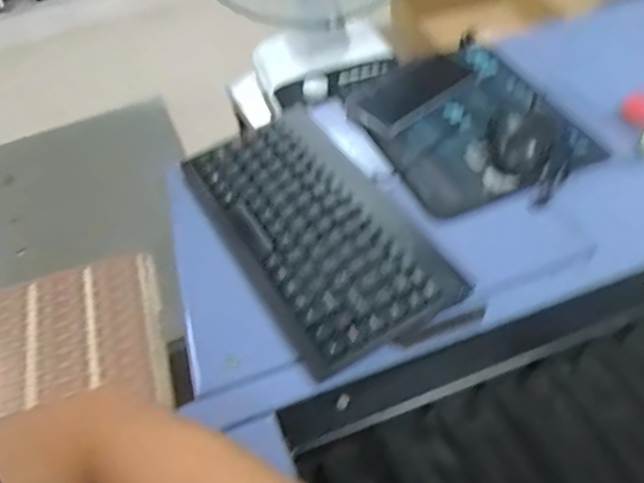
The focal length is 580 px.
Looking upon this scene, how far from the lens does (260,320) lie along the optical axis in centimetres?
48.2

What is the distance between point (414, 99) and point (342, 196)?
183 millimetres

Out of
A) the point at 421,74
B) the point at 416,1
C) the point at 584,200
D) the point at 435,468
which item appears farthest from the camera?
the point at 416,1

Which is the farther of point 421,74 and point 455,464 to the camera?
point 421,74

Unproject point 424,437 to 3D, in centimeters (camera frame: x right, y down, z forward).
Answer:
(7.5, 14.3, 42.8)

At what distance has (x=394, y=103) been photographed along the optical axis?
65.5 cm

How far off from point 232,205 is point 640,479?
39.8 cm

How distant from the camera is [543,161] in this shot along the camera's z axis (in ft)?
1.887

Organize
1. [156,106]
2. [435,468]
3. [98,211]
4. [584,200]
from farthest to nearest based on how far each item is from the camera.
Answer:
[156,106]
[98,211]
[584,200]
[435,468]

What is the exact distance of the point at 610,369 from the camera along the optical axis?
17.88 inches

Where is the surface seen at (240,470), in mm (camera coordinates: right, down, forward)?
(-52, 145, 369)

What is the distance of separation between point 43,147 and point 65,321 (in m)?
0.376

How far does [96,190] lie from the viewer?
1.046 m

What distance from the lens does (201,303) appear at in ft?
1.661

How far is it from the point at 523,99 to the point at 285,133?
265 mm

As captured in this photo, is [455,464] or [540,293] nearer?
[455,464]

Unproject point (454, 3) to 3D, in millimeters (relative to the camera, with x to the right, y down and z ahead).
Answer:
(300, -539, 1323)

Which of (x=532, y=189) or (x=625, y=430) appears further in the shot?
(x=532, y=189)

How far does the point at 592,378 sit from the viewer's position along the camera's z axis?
0.451 m

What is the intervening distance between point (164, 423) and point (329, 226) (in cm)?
21.9

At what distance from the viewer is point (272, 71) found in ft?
3.749

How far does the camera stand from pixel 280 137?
1.976 ft

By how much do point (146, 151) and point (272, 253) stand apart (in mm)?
673
